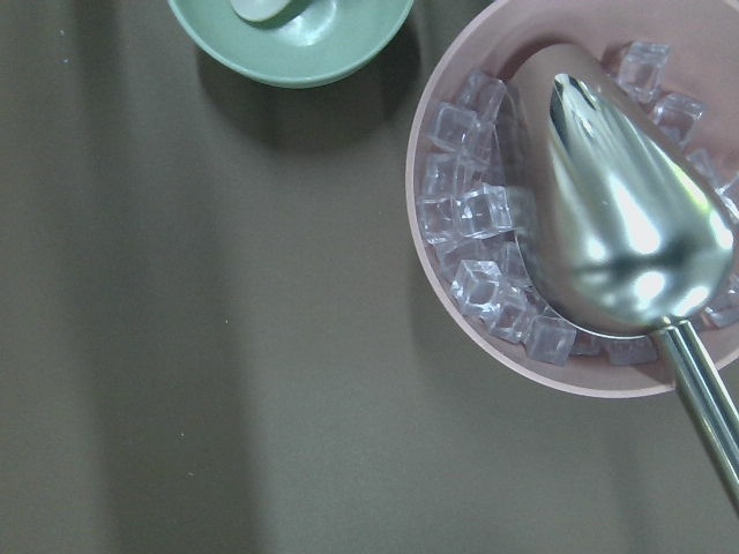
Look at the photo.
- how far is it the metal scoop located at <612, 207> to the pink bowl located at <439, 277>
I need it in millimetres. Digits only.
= 84
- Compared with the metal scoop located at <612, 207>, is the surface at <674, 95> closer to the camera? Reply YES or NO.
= NO
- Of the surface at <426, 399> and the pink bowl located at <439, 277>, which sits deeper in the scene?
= surface at <426, 399>
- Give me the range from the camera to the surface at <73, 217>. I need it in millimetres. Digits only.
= 323
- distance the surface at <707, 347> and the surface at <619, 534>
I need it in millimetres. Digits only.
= 159
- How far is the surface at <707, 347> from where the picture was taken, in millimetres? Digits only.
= 259
